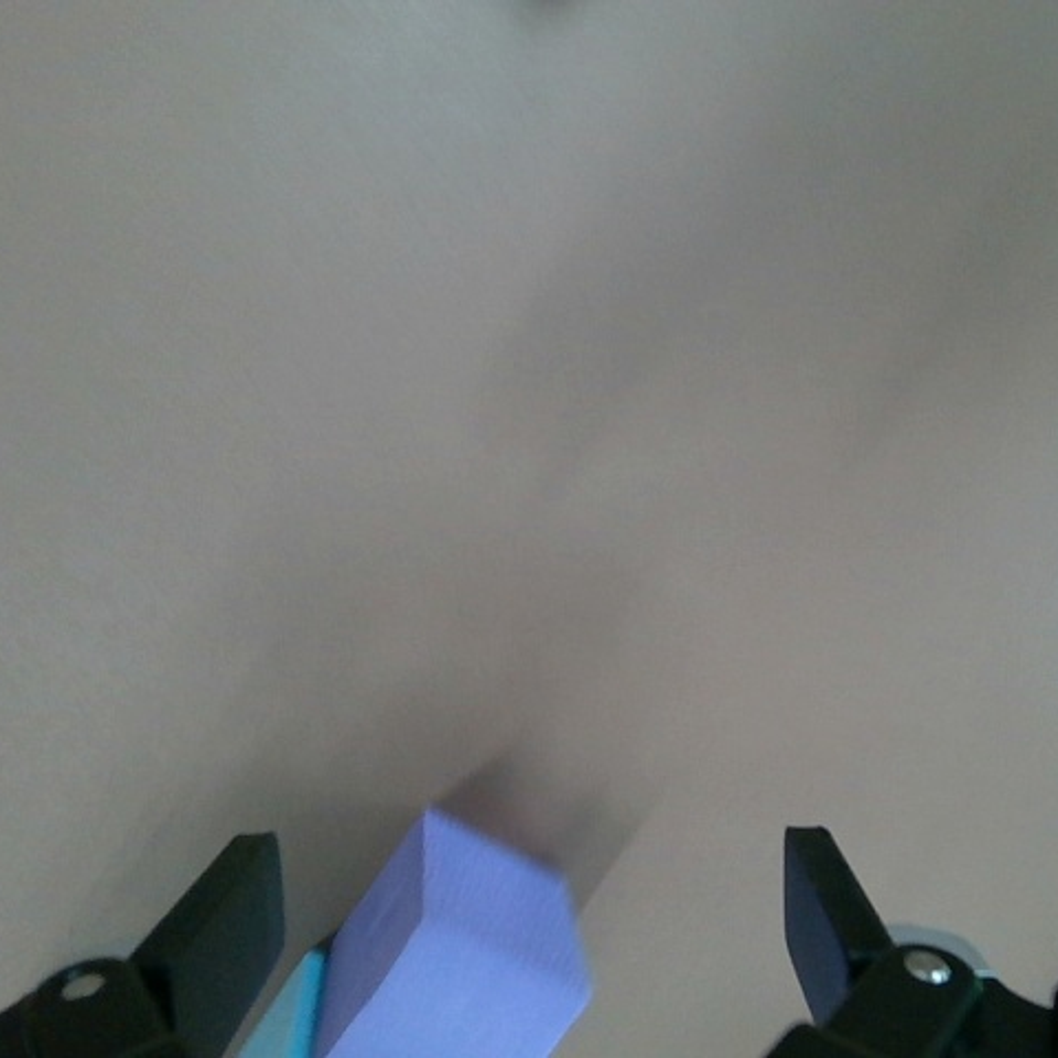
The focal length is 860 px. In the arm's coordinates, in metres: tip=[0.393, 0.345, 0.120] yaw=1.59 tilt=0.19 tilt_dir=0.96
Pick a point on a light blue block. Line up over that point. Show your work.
Light blue block: pixel (292, 1023)
Spot straight below the gripper: (496, 630)
Gap right in the image ≈ -0.071 m
Gap up in the image ≈ -0.117 m
Image right, in the arm's axes = (cos(yaw), sin(yaw)) = (cos(1.59), sin(1.59)) = (-0.019, 1.000)
Image up, in the arm's axes = (-sin(yaw), cos(yaw)) = (-1.000, -0.019)
Move = gap right * image right + gap up * image up = -0.071 * (-0.019, 1.000) + (-0.117) * (-1.000, -0.019) = (0.118, -0.069) m
New position = tip + move = (0.393, 0.345) + (0.118, -0.069) = (0.511, 0.276) m
Distance to move = sqrt(0.118^2 + (-0.069)^2) = 0.137 m
Already lined up (within 0.02 m)? 0.137 >= 0.02, so no
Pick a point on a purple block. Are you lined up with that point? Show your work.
Purple block: pixel (459, 957)
Spot straight below the gripper: (496, 630)
Gap right in the image ≈ -0.017 m
Gap up in the image ≈ -0.076 m
Image right, in the arm's axes = (cos(yaw), sin(yaw)) = (cos(1.59), sin(1.59)) = (-0.019, 1.000)
Image up, in the arm's axes = (-sin(yaw), cos(yaw)) = (-1.000, -0.019)
Move = gap right * image right + gap up * image up = -0.017 * (-0.019, 1.000) + (-0.076) * (-1.000, -0.019) = (0.076, -0.016) m
New position = tip + move = (0.393, 0.345) + (0.076, -0.016) = (0.469, 0.329) m
Distance to move = sqrt(0.076^2 + (-0.016)^2) = 0.078 m
Lined up (within 0.02 m)? 0.078 >= 0.02, so no
